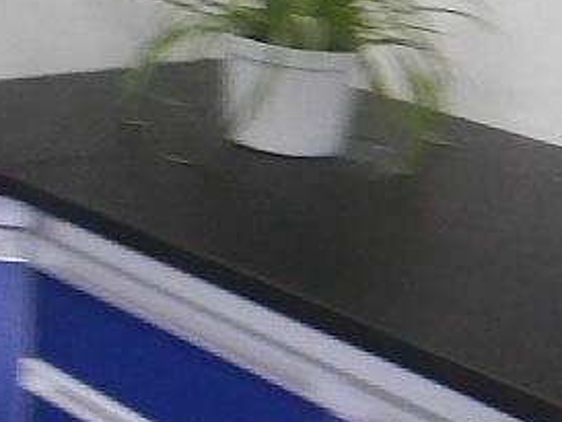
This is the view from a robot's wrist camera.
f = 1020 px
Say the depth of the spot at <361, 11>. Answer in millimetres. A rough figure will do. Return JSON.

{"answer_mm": 1197}

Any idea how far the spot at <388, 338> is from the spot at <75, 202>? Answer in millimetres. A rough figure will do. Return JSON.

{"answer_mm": 358}

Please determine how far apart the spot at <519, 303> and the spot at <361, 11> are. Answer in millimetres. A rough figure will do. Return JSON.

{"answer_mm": 468}

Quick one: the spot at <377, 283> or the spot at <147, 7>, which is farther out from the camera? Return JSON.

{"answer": "spot at <147, 7>"}

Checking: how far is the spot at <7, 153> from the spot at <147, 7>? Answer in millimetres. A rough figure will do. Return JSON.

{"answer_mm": 463}

